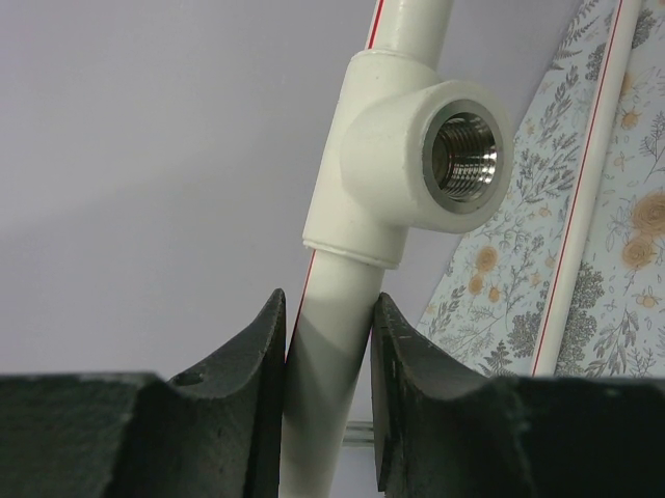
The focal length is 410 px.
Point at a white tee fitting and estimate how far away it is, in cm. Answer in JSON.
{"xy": [419, 150], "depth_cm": 9.9}
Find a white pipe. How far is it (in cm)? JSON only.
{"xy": [621, 30], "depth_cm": 46.2}
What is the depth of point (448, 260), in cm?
65.9
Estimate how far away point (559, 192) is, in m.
0.505
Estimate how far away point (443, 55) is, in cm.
52.5
